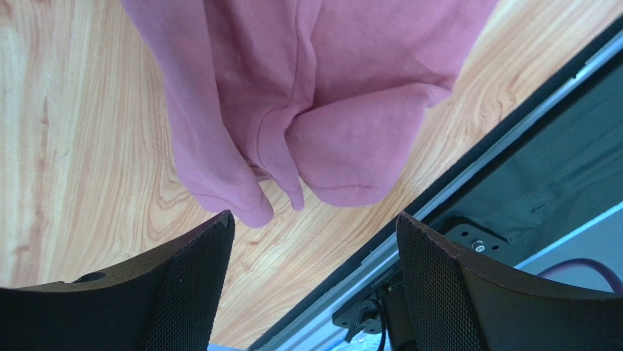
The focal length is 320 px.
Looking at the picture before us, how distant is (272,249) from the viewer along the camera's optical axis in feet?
0.94

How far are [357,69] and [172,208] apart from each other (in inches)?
6.88

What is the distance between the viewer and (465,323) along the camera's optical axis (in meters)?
0.08

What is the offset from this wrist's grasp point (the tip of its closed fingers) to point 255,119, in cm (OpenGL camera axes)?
(-3.1, 5.0, -1.6)

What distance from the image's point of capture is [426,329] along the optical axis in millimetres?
107

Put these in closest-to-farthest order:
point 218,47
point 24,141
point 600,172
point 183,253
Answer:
point 183,253, point 218,47, point 24,141, point 600,172

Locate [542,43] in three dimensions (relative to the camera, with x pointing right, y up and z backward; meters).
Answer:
(0.128, 0.076, -0.177)

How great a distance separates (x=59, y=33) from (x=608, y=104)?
0.33m

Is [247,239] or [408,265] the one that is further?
[247,239]

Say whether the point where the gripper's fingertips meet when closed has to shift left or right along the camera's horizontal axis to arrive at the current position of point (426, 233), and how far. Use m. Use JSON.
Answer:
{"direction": "right", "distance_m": 0.040}

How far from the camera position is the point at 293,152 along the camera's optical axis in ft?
0.59

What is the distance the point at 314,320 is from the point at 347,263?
0.11 m

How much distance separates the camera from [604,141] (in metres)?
0.22

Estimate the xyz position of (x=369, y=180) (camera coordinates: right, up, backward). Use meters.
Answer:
(0.032, -0.001, -0.191)

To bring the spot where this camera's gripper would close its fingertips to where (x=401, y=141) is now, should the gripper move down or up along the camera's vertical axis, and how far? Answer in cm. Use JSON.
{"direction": "up", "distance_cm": 3.8}

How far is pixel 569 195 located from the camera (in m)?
0.25

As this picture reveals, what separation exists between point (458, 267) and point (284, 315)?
325 millimetres

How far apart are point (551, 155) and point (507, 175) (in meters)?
0.03

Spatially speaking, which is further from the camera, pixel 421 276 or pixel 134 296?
pixel 421 276

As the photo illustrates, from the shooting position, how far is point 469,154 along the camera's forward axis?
22.7 cm

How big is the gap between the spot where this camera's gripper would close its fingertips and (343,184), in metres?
0.05

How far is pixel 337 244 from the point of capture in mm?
287

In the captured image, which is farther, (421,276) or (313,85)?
(313,85)

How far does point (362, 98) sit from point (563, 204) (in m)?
0.21

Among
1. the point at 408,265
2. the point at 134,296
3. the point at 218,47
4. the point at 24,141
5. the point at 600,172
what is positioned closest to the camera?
the point at 134,296

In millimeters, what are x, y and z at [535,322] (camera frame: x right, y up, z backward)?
(38, -25, -54)

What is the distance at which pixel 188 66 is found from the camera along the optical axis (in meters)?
0.12
